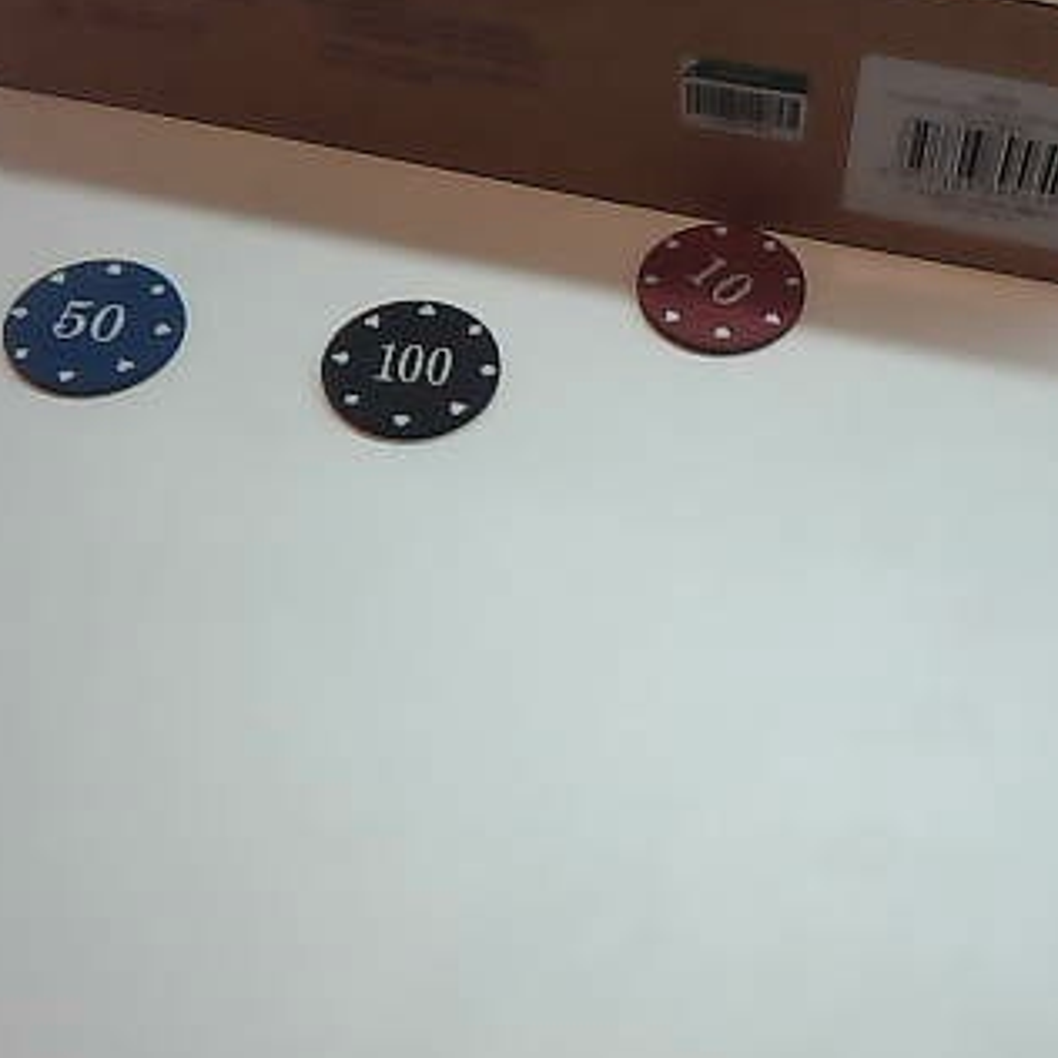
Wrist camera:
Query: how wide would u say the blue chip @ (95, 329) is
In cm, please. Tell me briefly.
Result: About 3.9 cm, judging by the image.
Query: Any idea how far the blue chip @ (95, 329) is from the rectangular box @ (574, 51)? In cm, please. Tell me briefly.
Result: It comes to 12.0 cm.
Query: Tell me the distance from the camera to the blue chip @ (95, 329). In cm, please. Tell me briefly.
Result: 33.4 cm.
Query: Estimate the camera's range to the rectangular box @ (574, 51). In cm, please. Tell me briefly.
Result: Depth: 32.8 cm.
